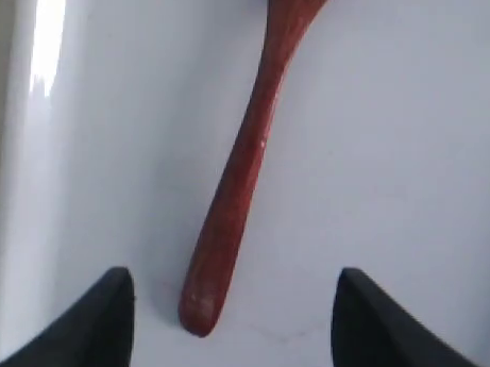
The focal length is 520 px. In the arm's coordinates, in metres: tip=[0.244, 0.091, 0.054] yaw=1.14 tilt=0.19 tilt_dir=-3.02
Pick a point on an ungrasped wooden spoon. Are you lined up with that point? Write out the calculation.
Ungrasped wooden spoon: pixel (252, 151)
Spot straight below the gripper: (254, 224)
Gap right in the picture ≈ -0.001 m
Gap up in the picture ≈ 0.027 m
Picture right, in the arm's axes = (cos(yaw), sin(yaw)) = (cos(1.14), sin(1.14)) = (0.418, 0.909)
Picture up, in the arm's axes = (-sin(yaw), cos(yaw)) = (-0.909, 0.418)
Move = gap right × picture right + gap up × picture up = -0.001 × (0.418, 0.909) + 0.027 × (-0.909, 0.418) = (-0.025, 0.010) m
Target = tip + move = (0.244, 0.091) + (-0.025, 0.010) = (0.219, 0.101) m
Distance to move = √((-0.025)² + 0.010²) = 0.027 m
Lined up (within 0.02 m)? 0.027 ≥ 0.02, so no
